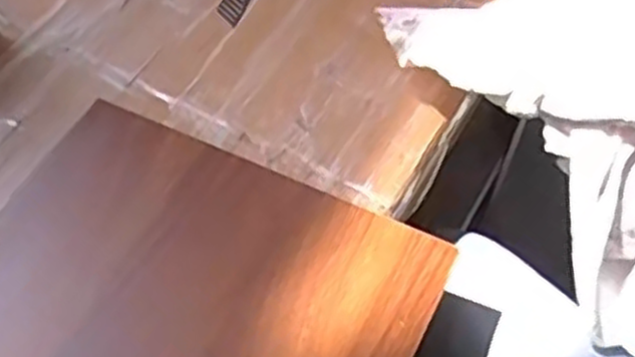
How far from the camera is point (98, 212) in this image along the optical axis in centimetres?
43.3

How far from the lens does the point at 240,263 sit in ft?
1.379

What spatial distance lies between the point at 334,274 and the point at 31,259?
0.551 ft

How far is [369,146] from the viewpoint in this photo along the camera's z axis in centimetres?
46.9

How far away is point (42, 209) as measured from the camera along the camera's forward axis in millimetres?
430

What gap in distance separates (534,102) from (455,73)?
1.70 inches

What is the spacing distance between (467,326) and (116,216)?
236mm

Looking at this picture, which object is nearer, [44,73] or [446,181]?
[44,73]

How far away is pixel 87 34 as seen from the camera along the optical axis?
1.698 ft

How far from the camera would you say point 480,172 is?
0.569m

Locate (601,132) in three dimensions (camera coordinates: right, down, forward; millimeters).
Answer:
(148, -24, 416)

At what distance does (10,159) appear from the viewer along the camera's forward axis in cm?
45.1

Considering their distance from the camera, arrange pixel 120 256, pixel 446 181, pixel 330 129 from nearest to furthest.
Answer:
pixel 120 256
pixel 330 129
pixel 446 181

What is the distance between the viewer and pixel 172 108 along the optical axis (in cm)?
48.3

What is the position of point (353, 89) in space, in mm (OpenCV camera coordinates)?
(22, -56, 491)

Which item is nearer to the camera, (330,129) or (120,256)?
(120,256)

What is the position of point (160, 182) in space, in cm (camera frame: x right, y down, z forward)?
(-9.2, 0.2, 44.3)

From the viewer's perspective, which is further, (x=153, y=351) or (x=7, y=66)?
(x=7, y=66)

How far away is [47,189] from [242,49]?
16.2 centimetres

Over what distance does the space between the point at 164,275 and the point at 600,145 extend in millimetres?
244

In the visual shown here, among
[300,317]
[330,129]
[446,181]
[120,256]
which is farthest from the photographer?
[446,181]

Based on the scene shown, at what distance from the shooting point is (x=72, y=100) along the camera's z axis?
482mm

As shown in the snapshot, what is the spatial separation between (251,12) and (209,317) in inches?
9.10
